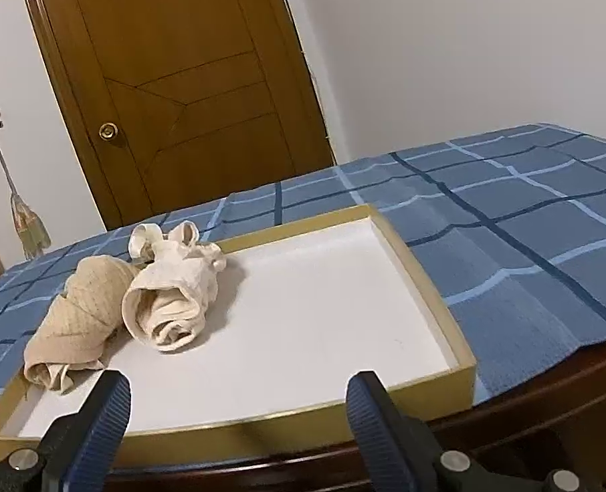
Q1. which is nearer, the spot at column 546, row 355 or the spot at column 33, row 243
A1. The spot at column 546, row 355.

Q2. the spot at column 45, row 206 further than 200 cm from cam
A2. No.

Q3. I'm wondering how far the spot at column 33, row 243 is from the spot at column 45, row 206. Report lengths in centimetres. Round it.
A3. Around 14 cm.

Q4. For my depth test, please say which of the spot at column 376, row 132 and the spot at column 567, row 388 is the farther object.
A4. The spot at column 376, row 132.

Q5. Which is nearest the camera out of the spot at column 184, row 362 and the spot at column 162, row 19?
A5. The spot at column 184, row 362.

